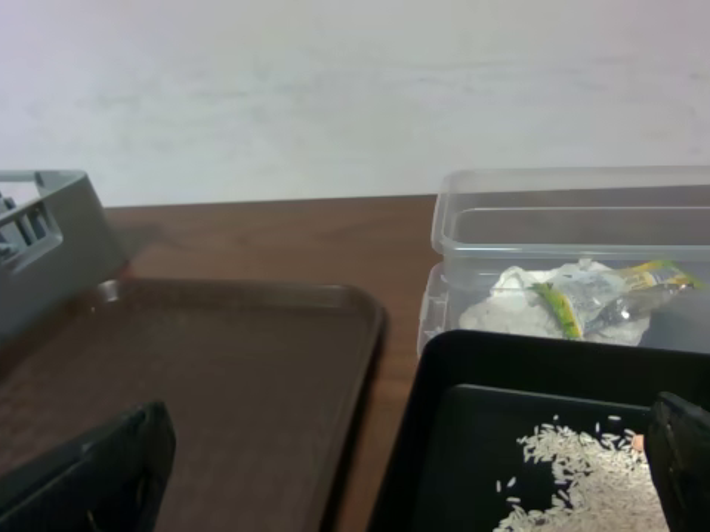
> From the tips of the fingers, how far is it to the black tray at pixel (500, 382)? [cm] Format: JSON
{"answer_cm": 23.8}
